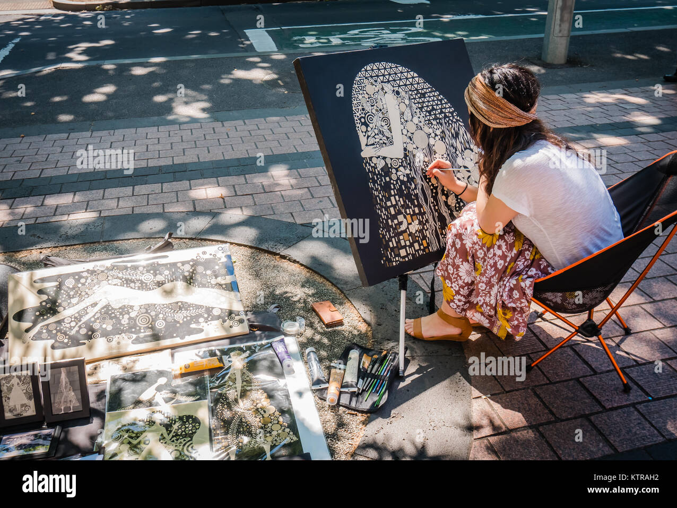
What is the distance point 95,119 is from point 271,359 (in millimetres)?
4906

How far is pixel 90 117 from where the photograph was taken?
257 inches

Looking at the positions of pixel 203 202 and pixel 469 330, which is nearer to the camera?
pixel 469 330

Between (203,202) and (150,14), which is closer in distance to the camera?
(203,202)

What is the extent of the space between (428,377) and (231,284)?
1.27 metres

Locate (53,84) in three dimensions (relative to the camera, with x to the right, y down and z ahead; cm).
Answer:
(-398, -236, 756)

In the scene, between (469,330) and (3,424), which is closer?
(3,424)

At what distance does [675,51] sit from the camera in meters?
9.16

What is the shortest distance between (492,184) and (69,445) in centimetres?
224

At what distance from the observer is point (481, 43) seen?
9646 mm

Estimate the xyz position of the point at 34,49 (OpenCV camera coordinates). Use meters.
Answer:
(-5.23, -3.52, 9.30)

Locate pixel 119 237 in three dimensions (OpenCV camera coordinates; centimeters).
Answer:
(-165, -13, 408)

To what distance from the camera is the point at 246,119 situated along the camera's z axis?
6536 millimetres

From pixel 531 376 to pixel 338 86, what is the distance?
5.90 feet

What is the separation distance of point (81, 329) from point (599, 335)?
2.73 meters

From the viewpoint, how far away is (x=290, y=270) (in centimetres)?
373

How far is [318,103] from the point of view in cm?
249

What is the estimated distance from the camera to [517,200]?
2415 millimetres

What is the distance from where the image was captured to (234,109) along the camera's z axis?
686cm

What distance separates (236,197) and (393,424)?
2746mm

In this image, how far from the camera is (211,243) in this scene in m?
3.99

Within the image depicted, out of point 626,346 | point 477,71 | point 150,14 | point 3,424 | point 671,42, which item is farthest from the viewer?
point 150,14

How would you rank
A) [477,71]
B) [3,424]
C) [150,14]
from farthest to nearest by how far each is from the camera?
[150,14] > [477,71] > [3,424]
